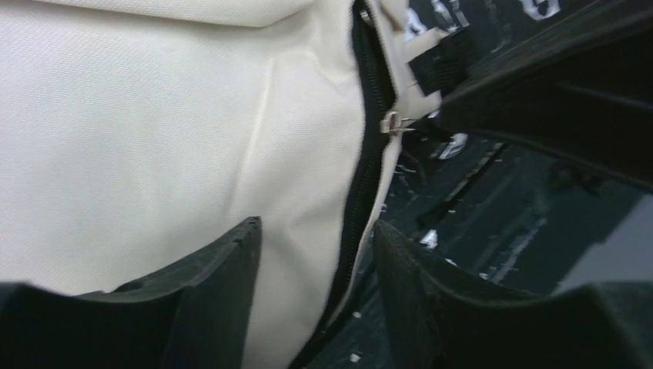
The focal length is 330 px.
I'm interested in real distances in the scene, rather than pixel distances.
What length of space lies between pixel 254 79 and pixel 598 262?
0.313 m

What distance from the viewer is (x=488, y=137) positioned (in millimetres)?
114

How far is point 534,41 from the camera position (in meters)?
0.095

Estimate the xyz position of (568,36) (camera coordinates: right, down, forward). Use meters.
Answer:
(0.064, -0.039, 0.085)

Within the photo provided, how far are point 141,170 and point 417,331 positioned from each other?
0.122m

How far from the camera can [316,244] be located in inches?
6.13

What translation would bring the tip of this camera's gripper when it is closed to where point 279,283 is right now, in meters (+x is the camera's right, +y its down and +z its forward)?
(-0.017, 0.027, 0.006)

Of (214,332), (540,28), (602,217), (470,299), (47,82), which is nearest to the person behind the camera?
(470,299)

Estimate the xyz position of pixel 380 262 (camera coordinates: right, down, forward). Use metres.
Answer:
(0.024, 0.030, 0.134)

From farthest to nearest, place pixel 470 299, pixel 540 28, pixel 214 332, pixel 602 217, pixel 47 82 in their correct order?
pixel 602 217 > pixel 540 28 > pixel 47 82 > pixel 214 332 > pixel 470 299

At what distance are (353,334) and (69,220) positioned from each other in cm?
17.4

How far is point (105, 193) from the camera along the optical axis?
0.135 metres

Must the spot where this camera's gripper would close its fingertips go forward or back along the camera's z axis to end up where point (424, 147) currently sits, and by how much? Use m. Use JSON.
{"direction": "forward", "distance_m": 0.076}

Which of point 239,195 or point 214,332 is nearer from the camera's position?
point 214,332

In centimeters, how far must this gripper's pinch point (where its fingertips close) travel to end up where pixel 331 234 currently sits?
1.2

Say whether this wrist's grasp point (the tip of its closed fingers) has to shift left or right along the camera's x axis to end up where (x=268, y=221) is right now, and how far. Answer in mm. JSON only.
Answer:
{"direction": "left", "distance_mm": 21}

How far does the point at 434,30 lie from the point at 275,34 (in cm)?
12.0

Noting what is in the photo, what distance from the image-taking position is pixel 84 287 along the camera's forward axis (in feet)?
0.434

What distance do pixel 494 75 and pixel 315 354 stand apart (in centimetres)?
19.3

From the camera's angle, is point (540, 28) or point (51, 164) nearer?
point (51, 164)

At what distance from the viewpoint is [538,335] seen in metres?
0.042

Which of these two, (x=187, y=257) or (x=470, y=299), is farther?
(x=187, y=257)

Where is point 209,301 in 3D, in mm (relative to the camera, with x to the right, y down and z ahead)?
(-27, 28, 82)

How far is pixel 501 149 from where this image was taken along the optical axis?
24.6 cm

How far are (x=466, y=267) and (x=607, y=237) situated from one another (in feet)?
0.461

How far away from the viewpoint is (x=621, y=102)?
8.7 cm

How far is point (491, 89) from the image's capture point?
10.1cm
